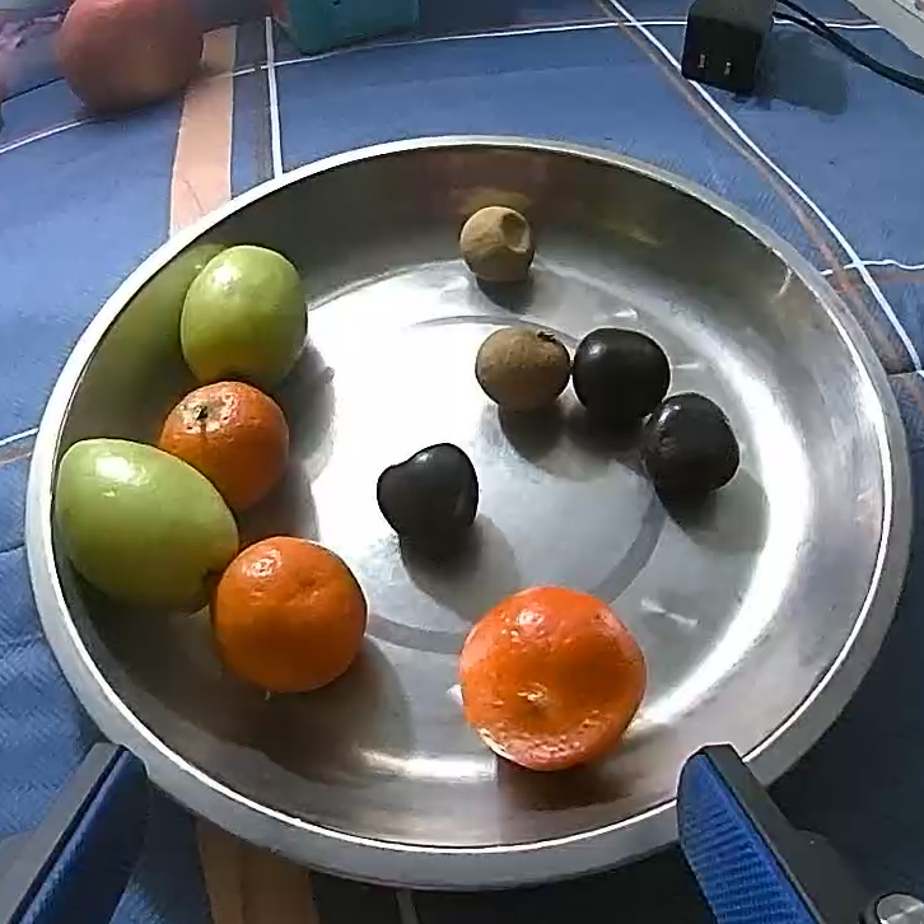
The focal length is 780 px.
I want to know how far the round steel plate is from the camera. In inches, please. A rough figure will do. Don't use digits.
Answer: Seven inches
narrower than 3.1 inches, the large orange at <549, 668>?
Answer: Yes
